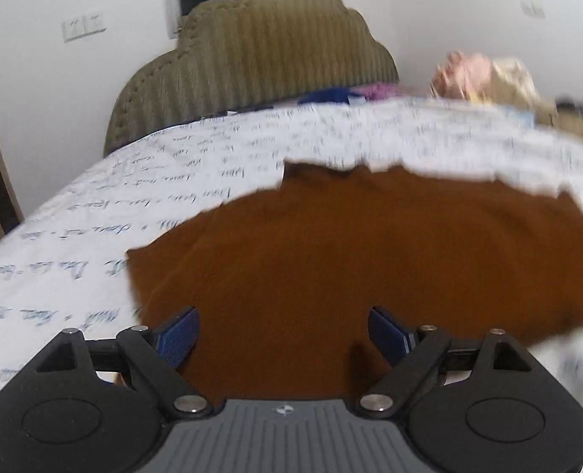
Distance of pixel (x=340, y=412) from the lens? (in cm) Answer in a sentence.
The camera sees pixel (x=340, y=412) at a depth of 5.8 cm.
How far does pixel (x=328, y=150) lie from the point of view of this shot? (in cm) Answer in a sentence.
The estimated depth of pixel (x=328, y=150) from the camera is 50.5 cm.
Which one is more distant from the lens: pixel (x=61, y=43) or pixel (x=231, y=40)? Answer in a sentence.
Between pixel (x=61, y=43) and pixel (x=231, y=40), the more distant from the lens is pixel (x=231, y=40).
Tell which is farther away: pixel (x=469, y=32) or pixel (x=237, y=193). Answer in a sentence.
As for pixel (x=469, y=32) and pixel (x=237, y=193), the farther away is pixel (x=469, y=32).
What's the z-distance of pixel (x=157, y=271) from the camera? (in cm) Answer in a sentence.
In camera coordinates, pixel (x=157, y=271) has a depth of 24.3 cm.
Pixel (x=328, y=150) and pixel (x=157, y=271): distance? (in cm) Answer in a sentence.
Measured in 3D, the distance from pixel (x=328, y=150) to pixel (x=157, y=271) is 35.5 cm.
Pixel (x=231, y=40) from pixel (x=340, y=412), distance? (in cm) Answer in a sentence.
The actual distance between pixel (x=231, y=40) and pixel (x=340, y=412) is close to 152.1 cm.
How far is it from pixel (x=61, y=43) over to pixel (x=237, y=193)? (in cm) Answer in a sentence.
The direct distance between pixel (x=61, y=43) and pixel (x=237, y=193) works out to 111.4 cm.
